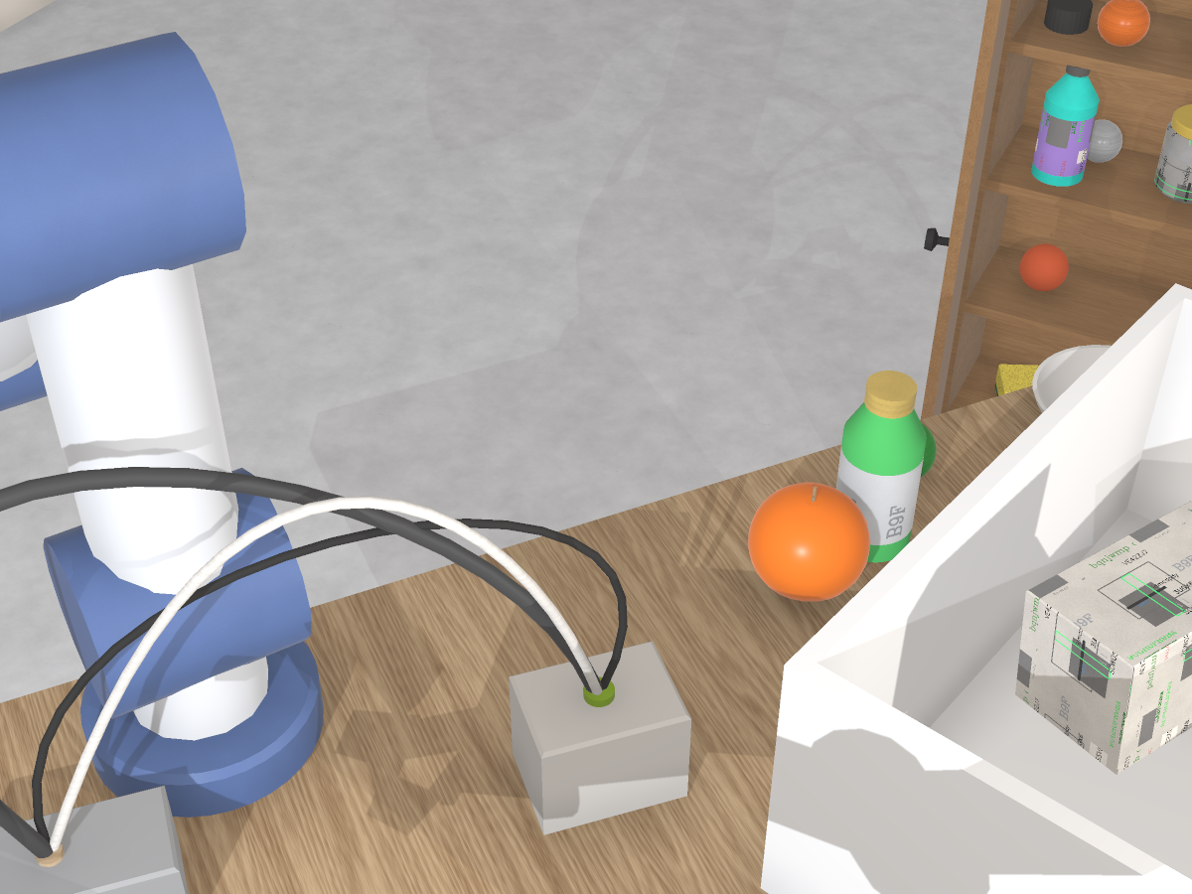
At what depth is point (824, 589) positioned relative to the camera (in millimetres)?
1001

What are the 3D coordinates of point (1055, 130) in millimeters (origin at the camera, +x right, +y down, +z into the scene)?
(596, -410, 2182)

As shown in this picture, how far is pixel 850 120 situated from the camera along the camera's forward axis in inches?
126.10

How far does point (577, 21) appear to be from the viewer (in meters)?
3.525

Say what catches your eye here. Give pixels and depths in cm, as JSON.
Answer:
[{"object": "bottle", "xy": [884, 461], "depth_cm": 100.7}]

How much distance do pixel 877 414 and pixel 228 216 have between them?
1.429ft

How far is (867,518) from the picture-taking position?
103.8cm

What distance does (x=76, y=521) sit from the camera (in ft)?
7.677

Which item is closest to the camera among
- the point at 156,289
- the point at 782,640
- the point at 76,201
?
the point at 76,201

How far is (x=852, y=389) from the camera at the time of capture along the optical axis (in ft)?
8.421

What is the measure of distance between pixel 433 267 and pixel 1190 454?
191.7 cm

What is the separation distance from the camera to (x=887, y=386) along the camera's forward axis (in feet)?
3.283

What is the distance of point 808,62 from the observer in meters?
3.386

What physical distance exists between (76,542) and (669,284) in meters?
2.002

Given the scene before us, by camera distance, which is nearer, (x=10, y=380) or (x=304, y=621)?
(x=304, y=621)

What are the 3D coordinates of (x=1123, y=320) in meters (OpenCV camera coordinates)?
(0.733, -0.176, 2.337)

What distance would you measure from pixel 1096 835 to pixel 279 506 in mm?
1795

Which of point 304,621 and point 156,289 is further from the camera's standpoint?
point 304,621
